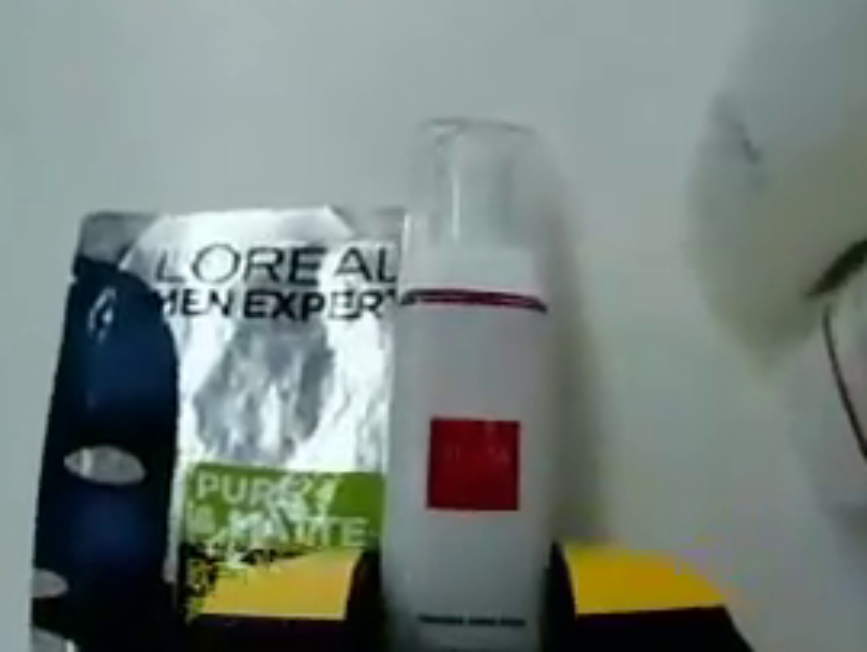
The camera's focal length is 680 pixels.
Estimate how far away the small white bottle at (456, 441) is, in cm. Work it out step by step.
Real span ≈ 2.9 cm
Edges: (390, 438), (557, 446)
Span in the image = √((557 - 390)² + (446 - 438)²) = 167 px
Depth = focal length × real span / span in the image = 680 × 2.9 / 167 = 11.8 cm
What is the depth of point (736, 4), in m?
0.181
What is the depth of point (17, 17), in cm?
22.1
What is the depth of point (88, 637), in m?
0.124
